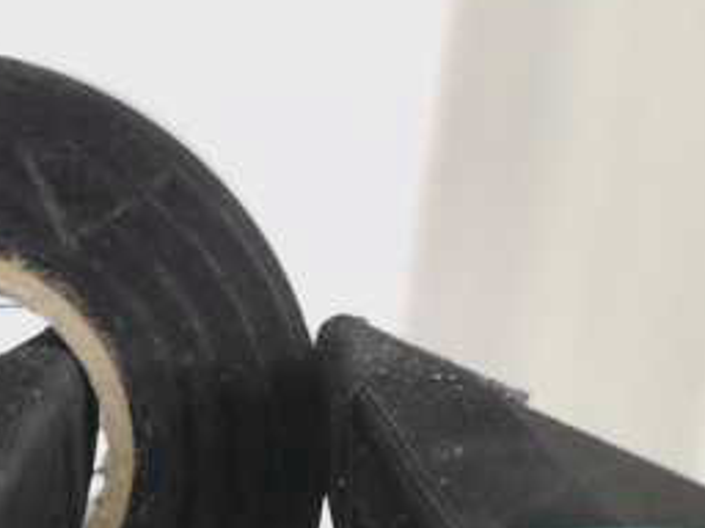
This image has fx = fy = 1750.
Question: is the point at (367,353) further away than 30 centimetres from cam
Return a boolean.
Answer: False

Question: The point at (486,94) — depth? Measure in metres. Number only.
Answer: 0.233

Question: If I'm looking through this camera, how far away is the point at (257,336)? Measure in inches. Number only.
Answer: 5.7

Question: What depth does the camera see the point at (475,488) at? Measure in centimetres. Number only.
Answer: 11.5

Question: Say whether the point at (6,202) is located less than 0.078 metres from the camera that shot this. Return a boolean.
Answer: False

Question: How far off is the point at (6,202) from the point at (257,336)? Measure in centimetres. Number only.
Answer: 2.3

